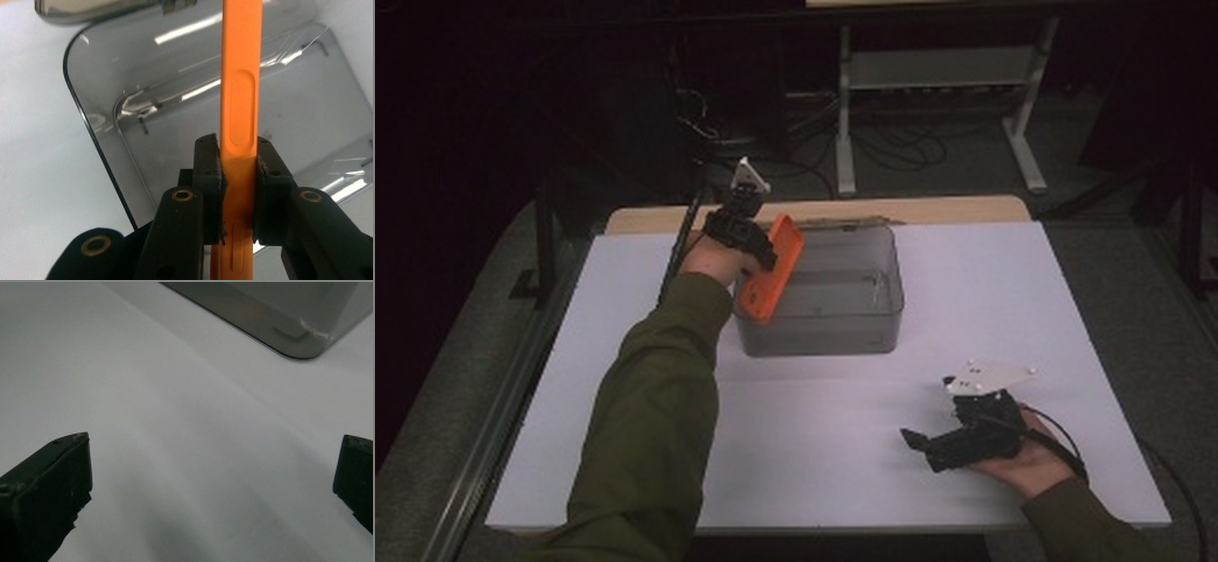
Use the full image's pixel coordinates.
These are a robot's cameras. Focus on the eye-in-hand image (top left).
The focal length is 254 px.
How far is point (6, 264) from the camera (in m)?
0.184
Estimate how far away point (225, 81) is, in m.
0.085
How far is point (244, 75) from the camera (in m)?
0.084
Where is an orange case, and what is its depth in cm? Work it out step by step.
Position in the image: (239, 98)
Endpoints: (220, 139), (256, 140)
Apparent size = sqrt((256 - 220)^2 + (140 - 139)^2) = 36 px
Actual size: about 1.3 cm
Depth = focal length * actual size / apparent size = 254 * 1.3 / 36 = 9.2 cm
